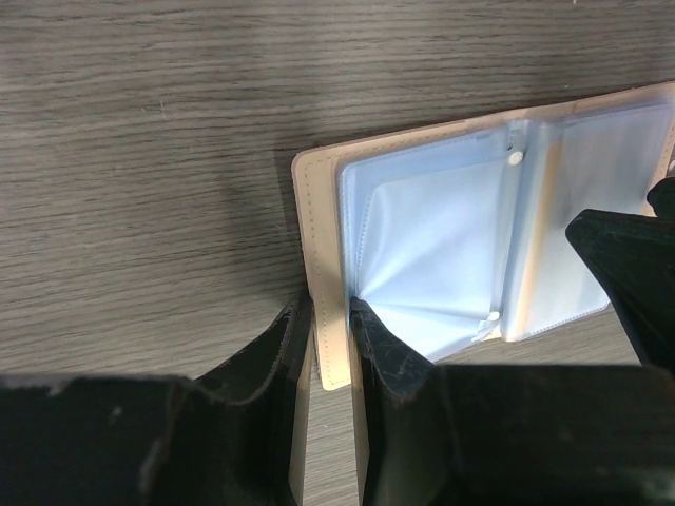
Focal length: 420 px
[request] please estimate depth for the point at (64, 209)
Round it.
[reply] 11cm
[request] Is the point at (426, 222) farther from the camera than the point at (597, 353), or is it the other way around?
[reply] the point at (597, 353)
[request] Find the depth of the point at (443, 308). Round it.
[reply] 17cm
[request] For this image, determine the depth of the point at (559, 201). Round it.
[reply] 16cm
